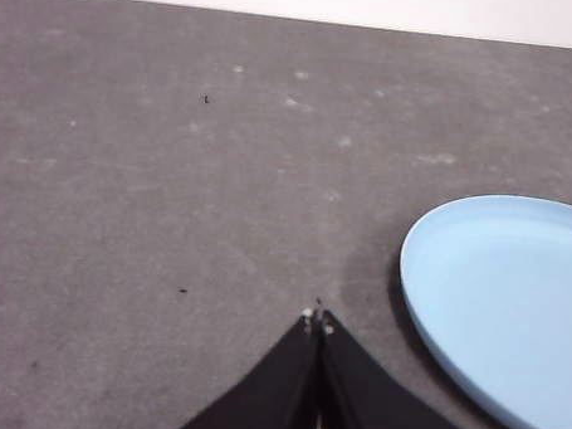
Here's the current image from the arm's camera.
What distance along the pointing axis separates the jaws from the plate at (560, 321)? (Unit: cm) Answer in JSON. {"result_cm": 16.5}
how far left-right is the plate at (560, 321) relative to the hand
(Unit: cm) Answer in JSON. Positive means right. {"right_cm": 13.6}
